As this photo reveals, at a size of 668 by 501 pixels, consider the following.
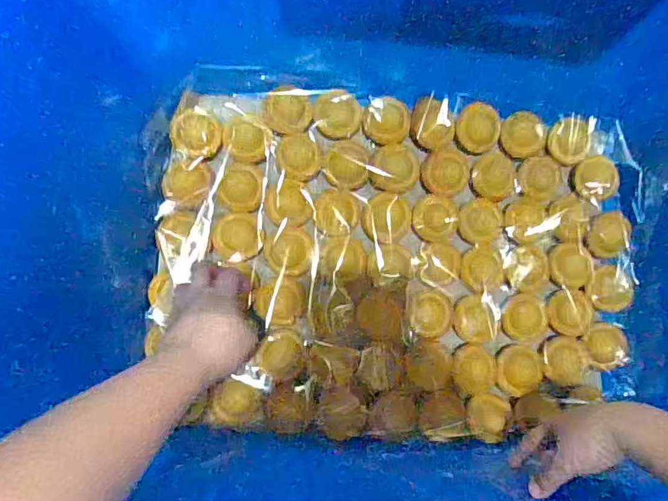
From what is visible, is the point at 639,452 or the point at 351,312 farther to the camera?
the point at 351,312

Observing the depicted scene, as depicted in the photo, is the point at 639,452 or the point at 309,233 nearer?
the point at 639,452

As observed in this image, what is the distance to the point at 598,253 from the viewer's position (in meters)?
0.62

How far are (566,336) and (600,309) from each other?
0.06 meters

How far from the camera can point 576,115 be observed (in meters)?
0.62

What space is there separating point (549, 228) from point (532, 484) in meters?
0.31

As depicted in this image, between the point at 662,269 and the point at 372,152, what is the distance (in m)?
0.39

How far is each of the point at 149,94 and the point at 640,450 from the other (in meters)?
0.59

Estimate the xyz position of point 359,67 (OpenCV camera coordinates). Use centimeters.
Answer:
(3.3, -23.7, 62.5)

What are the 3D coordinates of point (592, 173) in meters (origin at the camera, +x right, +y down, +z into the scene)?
(0.353, -0.105, 0.633)

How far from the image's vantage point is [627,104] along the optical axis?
0.57m

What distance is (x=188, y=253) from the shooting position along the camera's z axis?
2.002ft

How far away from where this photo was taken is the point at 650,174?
1.916 feet

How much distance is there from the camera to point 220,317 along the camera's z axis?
468 millimetres

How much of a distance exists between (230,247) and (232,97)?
18.7 cm

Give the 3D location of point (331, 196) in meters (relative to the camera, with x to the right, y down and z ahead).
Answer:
(-0.003, -0.070, 0.634)

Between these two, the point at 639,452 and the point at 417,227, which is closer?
the point at 639,452

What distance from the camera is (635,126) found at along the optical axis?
0.58 metres

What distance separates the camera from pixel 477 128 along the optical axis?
0.64m

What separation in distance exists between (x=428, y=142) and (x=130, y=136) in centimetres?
35.5

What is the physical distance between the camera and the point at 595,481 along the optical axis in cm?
41.1
